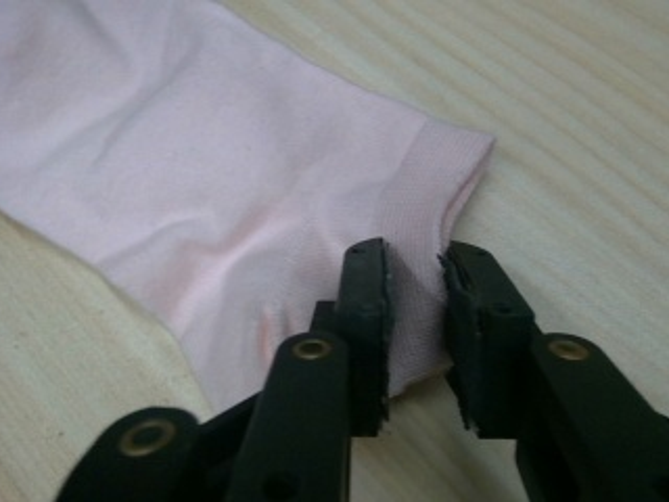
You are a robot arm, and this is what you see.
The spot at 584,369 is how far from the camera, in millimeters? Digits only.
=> 62
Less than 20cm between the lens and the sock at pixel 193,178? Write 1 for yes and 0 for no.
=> 1
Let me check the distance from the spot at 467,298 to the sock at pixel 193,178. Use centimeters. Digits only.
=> 6.7
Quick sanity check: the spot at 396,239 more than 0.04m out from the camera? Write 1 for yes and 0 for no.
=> 1
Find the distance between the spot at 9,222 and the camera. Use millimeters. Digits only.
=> 133
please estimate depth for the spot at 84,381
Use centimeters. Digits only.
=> 11.9
